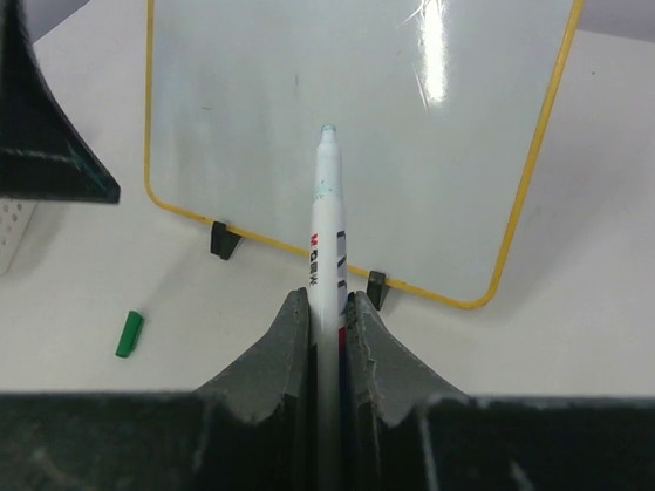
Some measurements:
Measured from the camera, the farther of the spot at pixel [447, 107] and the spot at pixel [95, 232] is the spot at pixel [95, 232].
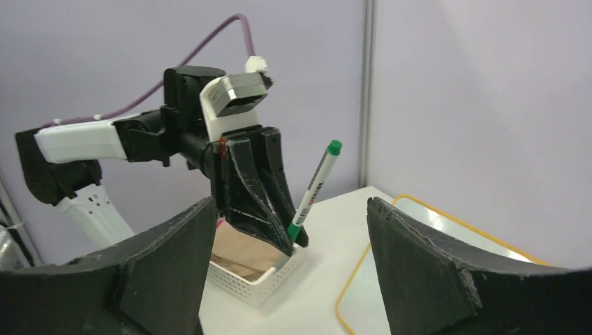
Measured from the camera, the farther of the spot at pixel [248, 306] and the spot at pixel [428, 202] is the spot at pixel [428, 202].
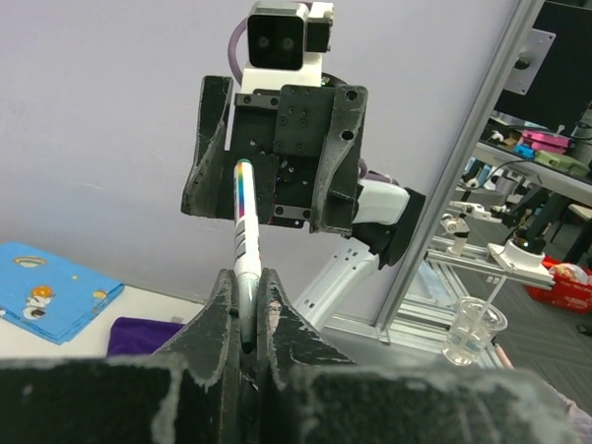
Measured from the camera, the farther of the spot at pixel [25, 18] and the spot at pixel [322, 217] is the spot at pixel [25, 18].
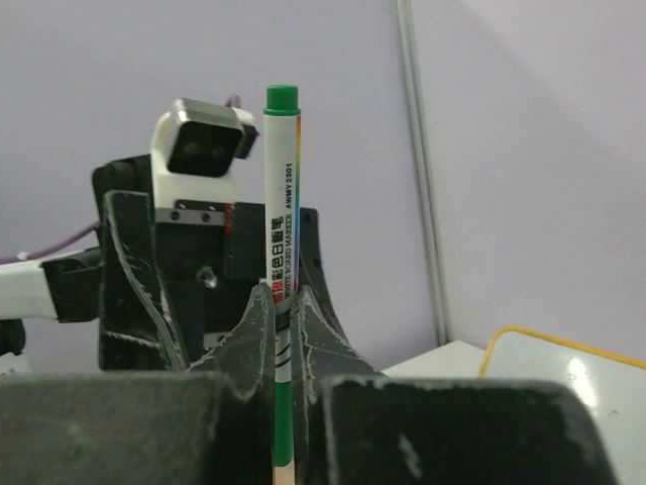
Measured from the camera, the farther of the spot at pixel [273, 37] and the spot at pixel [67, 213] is the spot at pixel [273, 37].
